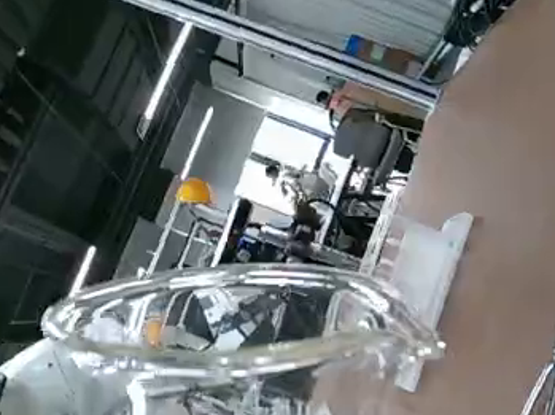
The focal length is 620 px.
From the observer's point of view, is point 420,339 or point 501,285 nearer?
point 420,339

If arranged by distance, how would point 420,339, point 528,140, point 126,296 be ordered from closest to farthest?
point 420,339
point 126,296
point 528,140

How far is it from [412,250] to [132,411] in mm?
680

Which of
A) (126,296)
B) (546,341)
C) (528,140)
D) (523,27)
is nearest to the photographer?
(126,296)

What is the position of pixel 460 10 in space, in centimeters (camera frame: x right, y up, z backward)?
(32.6, 35.1, -109.3)

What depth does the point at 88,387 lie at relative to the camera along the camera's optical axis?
0.327 feet

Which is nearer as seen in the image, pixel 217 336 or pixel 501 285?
pixel 217 336

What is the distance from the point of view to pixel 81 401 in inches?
3.99

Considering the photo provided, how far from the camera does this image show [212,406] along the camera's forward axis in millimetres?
98

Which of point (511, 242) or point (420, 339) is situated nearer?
point (420, 339)

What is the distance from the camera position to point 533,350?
1.454 ft

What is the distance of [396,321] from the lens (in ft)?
0.384

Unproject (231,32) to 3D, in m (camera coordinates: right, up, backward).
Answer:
(-0.096, 0.366, -1.297)

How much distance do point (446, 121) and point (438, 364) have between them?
0.565 meters

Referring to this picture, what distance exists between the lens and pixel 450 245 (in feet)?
2.422

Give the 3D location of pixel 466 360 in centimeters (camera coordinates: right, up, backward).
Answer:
(17.8, -14.4, -57.1)

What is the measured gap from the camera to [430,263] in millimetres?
737

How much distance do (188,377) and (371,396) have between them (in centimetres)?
3.2

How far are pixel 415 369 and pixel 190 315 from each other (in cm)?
60.9

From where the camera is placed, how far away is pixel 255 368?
0.097m

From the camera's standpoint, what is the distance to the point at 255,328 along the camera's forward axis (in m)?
0.148

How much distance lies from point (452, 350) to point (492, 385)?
0.130 metres

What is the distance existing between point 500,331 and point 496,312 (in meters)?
0.025
